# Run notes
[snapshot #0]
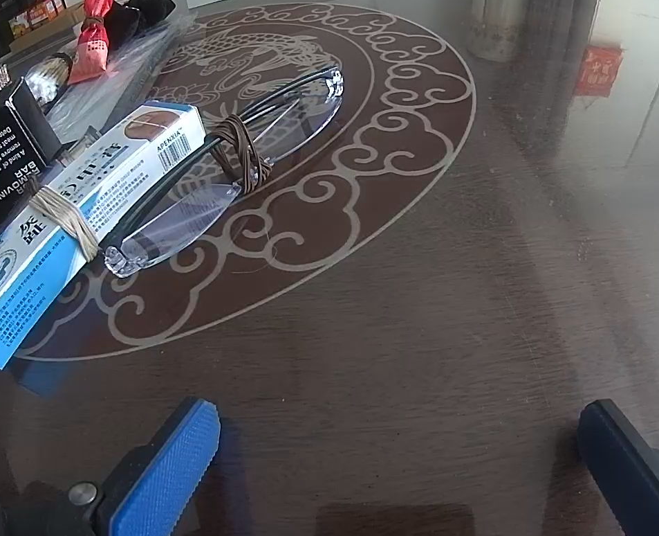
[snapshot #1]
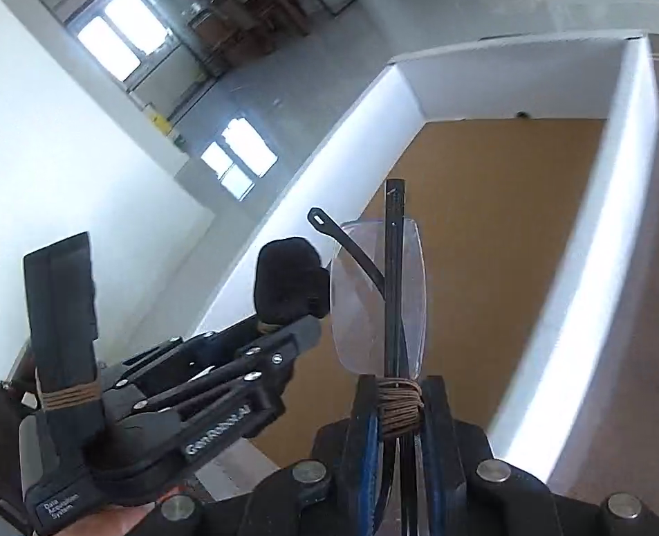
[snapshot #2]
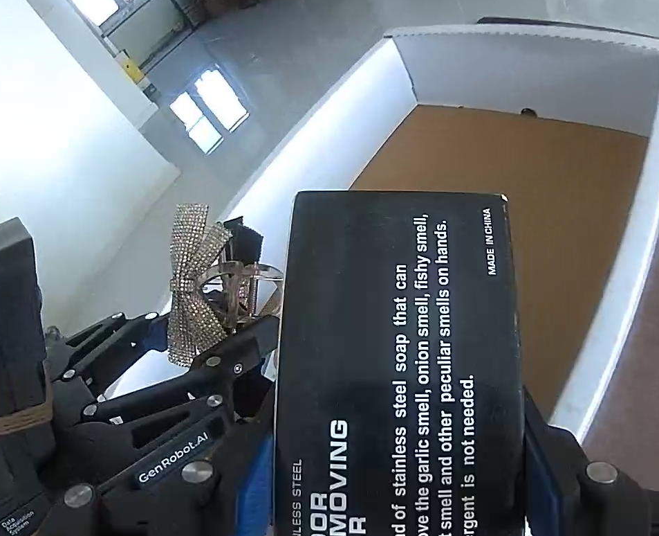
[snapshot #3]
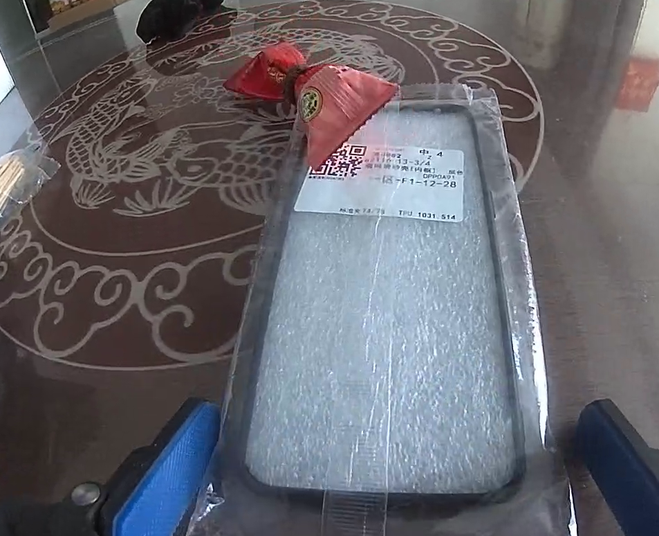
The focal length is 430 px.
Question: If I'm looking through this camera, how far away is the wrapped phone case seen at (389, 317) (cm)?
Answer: 12.2

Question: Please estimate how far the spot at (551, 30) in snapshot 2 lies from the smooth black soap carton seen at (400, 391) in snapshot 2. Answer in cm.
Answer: 34.9

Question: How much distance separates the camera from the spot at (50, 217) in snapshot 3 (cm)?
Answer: 19.5

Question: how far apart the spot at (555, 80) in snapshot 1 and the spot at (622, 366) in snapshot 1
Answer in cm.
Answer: 28.7

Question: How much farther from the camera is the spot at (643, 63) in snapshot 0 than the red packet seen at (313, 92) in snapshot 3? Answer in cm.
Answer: 7.1

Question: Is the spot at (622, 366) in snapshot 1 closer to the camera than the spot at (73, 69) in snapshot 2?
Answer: yep

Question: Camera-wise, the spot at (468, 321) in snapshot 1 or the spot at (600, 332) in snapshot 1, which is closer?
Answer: spot at (600, 332) in snapshot 1

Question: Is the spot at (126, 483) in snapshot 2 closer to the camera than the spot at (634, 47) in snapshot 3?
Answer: yep

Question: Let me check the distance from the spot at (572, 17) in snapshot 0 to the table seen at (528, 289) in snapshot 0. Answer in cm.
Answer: 31.6

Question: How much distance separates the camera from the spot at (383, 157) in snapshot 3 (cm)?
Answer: 16.2

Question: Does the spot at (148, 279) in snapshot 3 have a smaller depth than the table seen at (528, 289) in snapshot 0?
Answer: nope

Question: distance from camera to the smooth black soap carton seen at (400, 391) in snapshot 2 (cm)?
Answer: 9.5

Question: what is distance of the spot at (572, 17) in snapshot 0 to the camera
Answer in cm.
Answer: 28.8

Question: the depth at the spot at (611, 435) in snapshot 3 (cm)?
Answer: 8.0

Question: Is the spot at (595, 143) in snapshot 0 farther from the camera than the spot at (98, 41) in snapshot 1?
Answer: nope

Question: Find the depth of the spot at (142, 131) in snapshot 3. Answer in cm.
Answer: 22.6

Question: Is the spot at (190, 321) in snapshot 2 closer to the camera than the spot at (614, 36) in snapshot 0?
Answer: yep

